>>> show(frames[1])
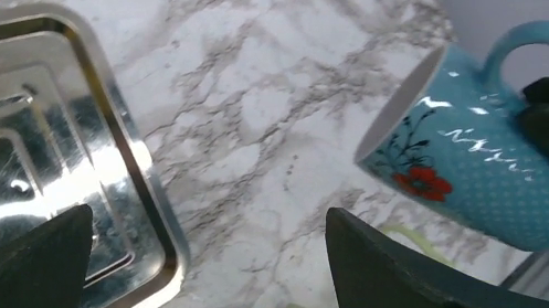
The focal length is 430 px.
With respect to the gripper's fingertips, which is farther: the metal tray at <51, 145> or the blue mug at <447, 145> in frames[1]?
metal tray
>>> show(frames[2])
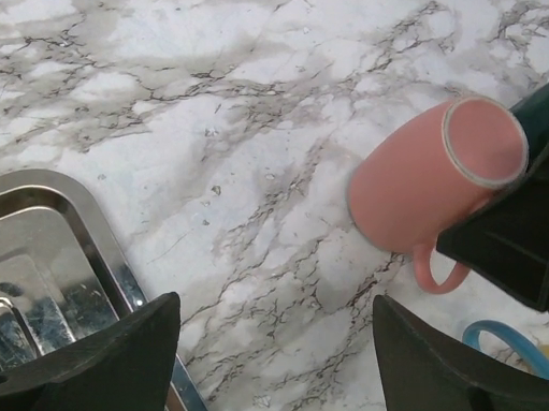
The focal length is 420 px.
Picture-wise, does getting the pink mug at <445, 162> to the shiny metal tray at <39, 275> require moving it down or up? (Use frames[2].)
down
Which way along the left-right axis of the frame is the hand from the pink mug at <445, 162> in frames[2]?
left
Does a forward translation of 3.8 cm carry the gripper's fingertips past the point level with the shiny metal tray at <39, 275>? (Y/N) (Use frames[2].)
N.
